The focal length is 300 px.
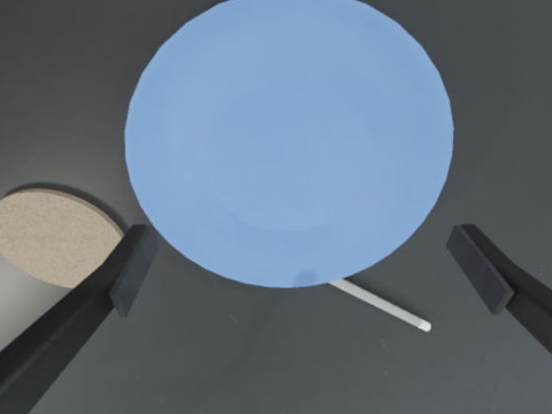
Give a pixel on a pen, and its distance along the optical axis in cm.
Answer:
(381, 303), 24.0 cm

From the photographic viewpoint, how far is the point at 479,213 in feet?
0.648

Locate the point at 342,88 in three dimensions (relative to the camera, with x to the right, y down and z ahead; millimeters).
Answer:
(33, -59, 146)

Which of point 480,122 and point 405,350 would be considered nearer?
point 480,122

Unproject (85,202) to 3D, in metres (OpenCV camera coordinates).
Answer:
(-0.120, -0.003, 0.190)

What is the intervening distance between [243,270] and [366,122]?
0.400 feet

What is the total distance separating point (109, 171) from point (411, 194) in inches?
7.04

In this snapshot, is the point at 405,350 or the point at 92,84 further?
the point at 405,350

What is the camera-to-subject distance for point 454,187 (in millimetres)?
186

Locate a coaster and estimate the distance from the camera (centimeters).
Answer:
(52,235), 20.2 centimeters

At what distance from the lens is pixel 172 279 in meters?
0.233

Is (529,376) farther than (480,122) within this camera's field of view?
Yes

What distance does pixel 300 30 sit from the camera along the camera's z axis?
0.125m

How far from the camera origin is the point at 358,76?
0.139 m

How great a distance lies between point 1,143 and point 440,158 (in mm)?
241

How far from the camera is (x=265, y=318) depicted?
0.261 metres

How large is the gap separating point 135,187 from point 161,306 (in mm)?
129

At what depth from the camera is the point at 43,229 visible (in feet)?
0.653

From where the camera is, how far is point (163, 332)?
0.271 meters

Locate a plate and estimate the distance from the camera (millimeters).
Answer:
(289,138), 163 millimeters
